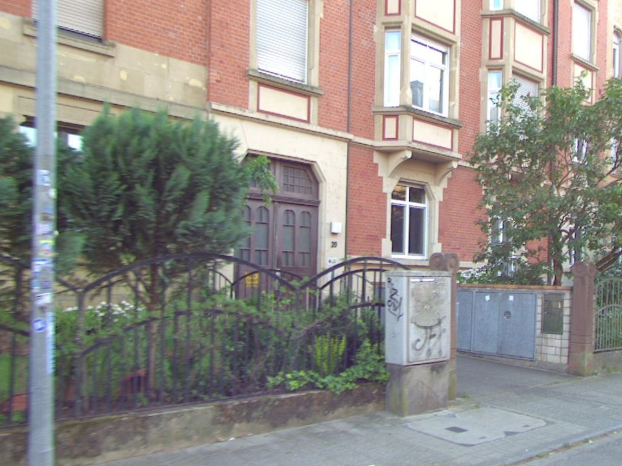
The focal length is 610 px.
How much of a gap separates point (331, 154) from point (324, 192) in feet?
2.81

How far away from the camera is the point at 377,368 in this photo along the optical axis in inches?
255

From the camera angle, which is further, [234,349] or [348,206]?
[348,206]

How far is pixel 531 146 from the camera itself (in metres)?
11.1

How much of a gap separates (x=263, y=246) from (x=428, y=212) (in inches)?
217

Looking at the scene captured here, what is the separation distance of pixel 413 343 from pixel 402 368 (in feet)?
0.97

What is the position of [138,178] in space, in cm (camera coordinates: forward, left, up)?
(498, 136, 41)

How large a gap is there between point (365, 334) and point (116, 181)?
119 inches

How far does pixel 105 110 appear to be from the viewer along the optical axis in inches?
194

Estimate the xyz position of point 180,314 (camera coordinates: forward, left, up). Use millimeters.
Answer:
(5211, 1097, -670)

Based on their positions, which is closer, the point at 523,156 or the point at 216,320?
the point at 216,320

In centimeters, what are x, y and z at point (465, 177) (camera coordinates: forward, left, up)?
(1719, -437, 149)

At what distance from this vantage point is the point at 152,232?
545 cm

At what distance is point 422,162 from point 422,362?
10.2 m

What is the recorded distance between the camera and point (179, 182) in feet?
16.5

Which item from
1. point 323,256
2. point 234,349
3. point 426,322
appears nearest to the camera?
point 234,349

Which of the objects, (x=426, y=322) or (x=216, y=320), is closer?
(x=216, y=320)

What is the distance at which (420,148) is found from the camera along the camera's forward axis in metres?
15.2

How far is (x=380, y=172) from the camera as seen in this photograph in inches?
598

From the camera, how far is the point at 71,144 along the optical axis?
210 inches

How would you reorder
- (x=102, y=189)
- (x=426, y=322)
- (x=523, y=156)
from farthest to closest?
(x=523, y=156)
(x=426, y=322)
(x=102, y=189)

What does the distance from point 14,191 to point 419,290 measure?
3.92m

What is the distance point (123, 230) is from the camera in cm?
540
